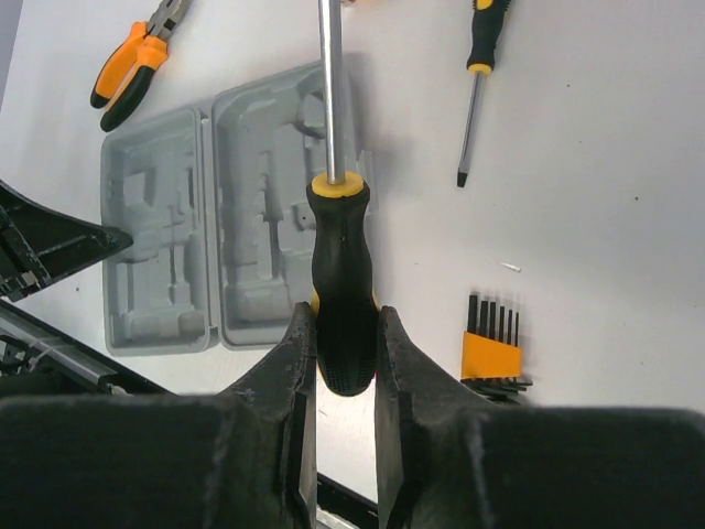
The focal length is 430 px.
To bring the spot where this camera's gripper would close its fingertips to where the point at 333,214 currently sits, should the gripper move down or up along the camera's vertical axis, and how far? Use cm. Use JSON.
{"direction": "up", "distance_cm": 3.0}

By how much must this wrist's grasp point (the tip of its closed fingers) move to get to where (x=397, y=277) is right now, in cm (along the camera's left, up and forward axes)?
(-3.0, 0.8, 14.5)

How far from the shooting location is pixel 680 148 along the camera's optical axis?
228mm

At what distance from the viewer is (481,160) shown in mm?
274

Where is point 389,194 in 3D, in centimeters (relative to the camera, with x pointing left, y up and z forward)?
(-2.3, 4.8, 29.9)

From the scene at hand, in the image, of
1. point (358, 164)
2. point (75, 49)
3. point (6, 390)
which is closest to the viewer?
point (358, 164)

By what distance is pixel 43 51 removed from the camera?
0.510 m

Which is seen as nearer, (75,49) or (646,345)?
(646,345)

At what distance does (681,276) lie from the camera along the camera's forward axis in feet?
0.737

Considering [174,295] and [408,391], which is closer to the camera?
[408,391]

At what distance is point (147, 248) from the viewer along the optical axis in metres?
0.375

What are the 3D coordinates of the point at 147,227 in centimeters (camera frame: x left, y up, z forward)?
(18.4, 3.2, 37.7)

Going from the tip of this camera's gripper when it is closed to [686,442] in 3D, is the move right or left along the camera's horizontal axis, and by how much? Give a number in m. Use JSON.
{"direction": "right", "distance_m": 0.027}

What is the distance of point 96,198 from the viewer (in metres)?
0.447

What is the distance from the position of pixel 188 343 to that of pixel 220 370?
0.035 m

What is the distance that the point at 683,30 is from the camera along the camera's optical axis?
231 millimetres

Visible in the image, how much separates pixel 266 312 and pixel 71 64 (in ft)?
1.320

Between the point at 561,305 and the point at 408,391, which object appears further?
the point at 561,305

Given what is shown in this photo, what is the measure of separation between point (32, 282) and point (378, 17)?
1.039 ft

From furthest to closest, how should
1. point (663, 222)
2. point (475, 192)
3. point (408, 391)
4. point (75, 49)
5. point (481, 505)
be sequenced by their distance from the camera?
1. point (75, 49)
2. point (475, 192)
3. point (663, 222)
4. point (408, 391)
5. point (481, 505)

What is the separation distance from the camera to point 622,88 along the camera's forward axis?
0.242 m

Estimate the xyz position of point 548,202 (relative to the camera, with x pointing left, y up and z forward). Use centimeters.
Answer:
(-11.4, 3.7, 25.5)

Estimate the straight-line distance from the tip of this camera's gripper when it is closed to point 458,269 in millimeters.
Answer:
144

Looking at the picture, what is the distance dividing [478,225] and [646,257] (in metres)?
0.092

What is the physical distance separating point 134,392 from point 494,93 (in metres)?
0.400

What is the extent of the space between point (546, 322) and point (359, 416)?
0.459 ft

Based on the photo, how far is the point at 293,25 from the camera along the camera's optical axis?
1.142 ft
